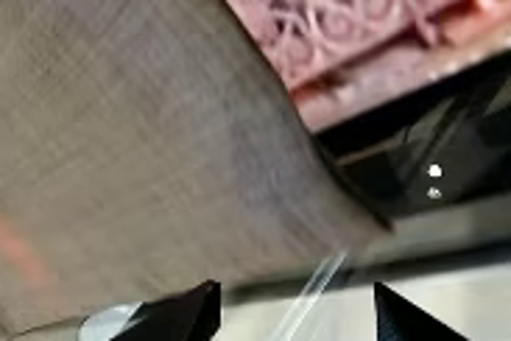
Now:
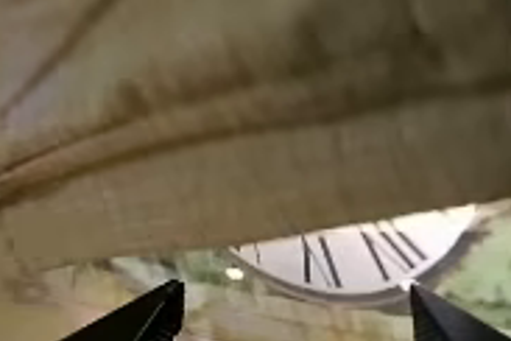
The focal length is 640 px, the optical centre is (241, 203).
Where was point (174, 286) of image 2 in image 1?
on the gripper
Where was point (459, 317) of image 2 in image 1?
on the gripper
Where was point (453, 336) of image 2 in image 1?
on the gripper
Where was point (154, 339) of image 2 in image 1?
on the gripper
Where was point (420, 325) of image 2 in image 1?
on the gripper
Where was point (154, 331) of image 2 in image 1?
on the gripper
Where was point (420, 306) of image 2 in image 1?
on the gripper
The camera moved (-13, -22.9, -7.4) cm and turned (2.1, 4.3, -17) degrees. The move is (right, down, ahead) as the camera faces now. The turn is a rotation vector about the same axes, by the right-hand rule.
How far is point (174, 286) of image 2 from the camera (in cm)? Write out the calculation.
In image 1: it moves with the camera, so can't triangulate
Estimated depth ≈ 16.3 cm
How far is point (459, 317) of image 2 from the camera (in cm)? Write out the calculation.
In image 1: it moves with the camera, so can't triangulate
Estimated depth ≈ 14.1 cm
